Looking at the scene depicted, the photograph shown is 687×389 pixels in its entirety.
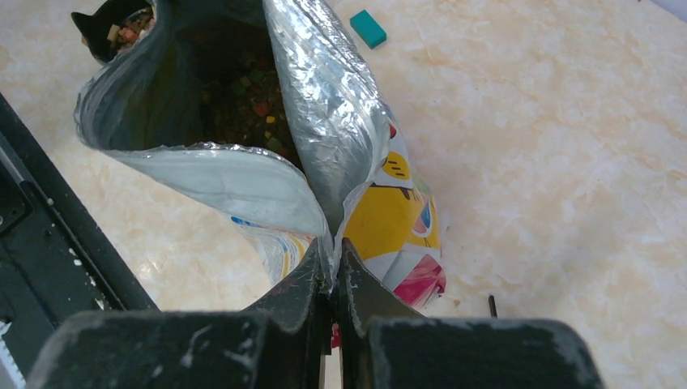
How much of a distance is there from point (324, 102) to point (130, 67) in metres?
0.089

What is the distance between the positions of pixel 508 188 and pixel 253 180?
0.350 metres

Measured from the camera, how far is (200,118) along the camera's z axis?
0.199 m

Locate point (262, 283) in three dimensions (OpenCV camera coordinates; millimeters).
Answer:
(-93, 98, 399)

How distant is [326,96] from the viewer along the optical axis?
13.3 centimetres

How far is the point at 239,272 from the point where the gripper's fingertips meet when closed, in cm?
28.9

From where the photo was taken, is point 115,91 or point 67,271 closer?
point 115,91

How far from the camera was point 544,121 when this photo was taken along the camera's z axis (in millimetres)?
417

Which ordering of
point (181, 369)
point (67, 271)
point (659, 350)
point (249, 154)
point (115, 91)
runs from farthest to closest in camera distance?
point (67, 271) → point (659, 350) → point (115, 91) → point (249, 154) → point (181, 369)

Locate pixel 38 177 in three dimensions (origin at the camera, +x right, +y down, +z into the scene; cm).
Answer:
(-41.1, -2.6, 46.5)

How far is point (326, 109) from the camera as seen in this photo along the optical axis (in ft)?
0.440

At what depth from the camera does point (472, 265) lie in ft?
1.258

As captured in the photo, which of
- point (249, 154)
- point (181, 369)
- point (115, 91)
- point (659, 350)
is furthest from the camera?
point (659, 350)

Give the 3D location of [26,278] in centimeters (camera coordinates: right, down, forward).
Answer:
(-38.6, 9.9, 42.1)

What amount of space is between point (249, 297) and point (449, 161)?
280 mm

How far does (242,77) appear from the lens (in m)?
0.207

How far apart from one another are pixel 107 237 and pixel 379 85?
39.3cm

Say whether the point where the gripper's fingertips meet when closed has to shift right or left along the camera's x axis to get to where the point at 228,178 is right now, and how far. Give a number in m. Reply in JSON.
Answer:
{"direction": "left", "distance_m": 0.039}

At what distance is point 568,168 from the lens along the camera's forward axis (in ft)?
1.313

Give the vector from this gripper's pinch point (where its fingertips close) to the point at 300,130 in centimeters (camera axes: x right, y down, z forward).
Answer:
(-1.3, -4.6, -1.2)

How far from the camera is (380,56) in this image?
45.9cm

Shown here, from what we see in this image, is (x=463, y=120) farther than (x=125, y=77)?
Yes

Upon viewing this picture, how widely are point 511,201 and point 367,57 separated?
255 millimetres

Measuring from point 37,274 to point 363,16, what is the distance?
52.1cm

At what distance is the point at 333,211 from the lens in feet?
0.441

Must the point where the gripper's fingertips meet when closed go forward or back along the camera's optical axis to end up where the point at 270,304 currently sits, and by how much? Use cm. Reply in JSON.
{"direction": "back", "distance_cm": 6.9}

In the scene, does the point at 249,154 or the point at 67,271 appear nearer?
the point at 249,154
